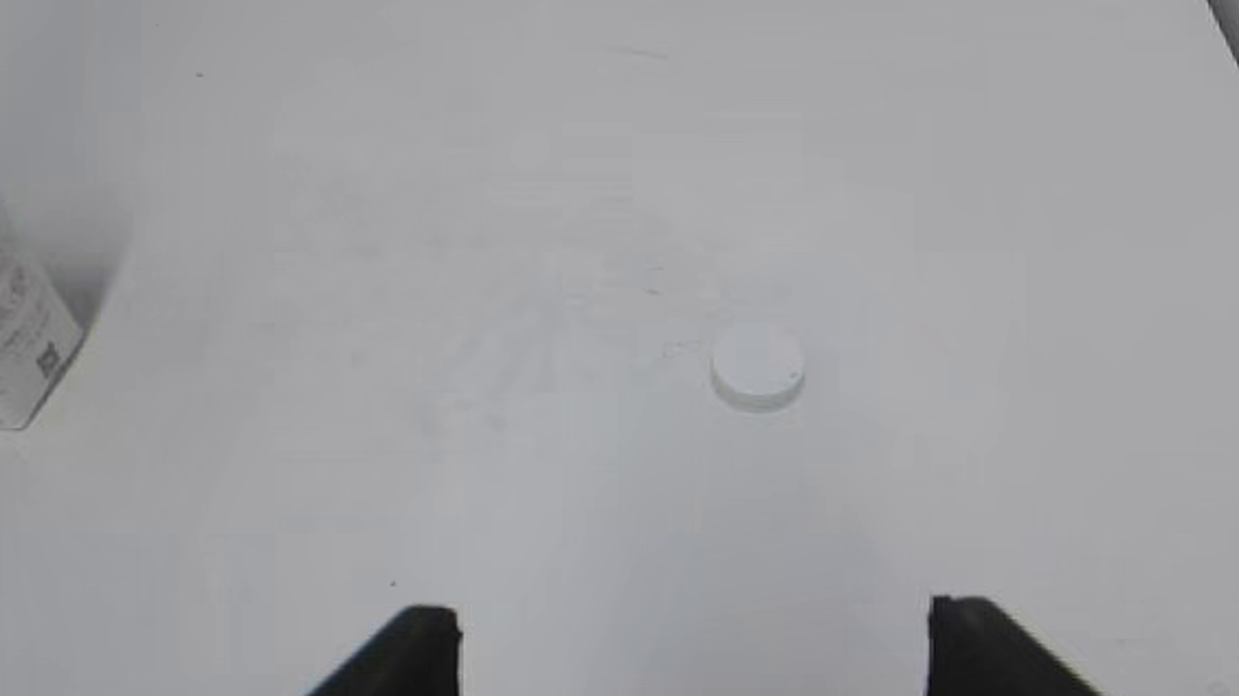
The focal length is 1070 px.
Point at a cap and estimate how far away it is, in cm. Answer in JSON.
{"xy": [758, 367], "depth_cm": 44.9}
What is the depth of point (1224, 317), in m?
0.483
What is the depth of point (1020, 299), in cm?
48.4
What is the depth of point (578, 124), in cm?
54.8
